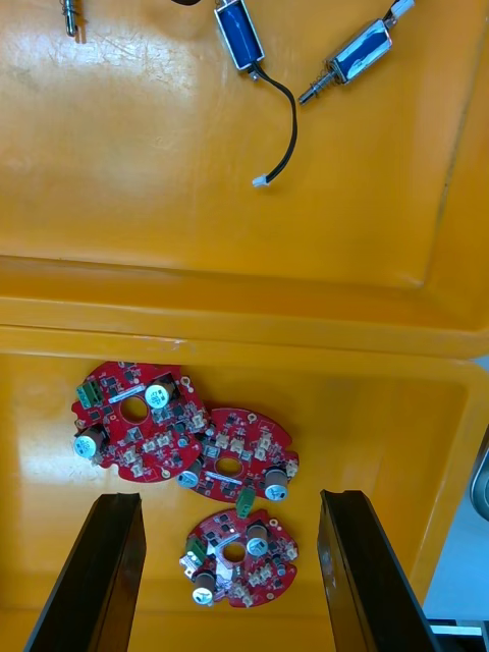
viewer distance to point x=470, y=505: 321 millimetres
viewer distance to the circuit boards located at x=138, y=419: 277 millimetres
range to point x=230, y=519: 313 millimetres
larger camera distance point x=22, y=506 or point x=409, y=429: point x=22, y=506
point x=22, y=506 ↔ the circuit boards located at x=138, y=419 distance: 128 millimetres
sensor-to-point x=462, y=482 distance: 231 millimetres
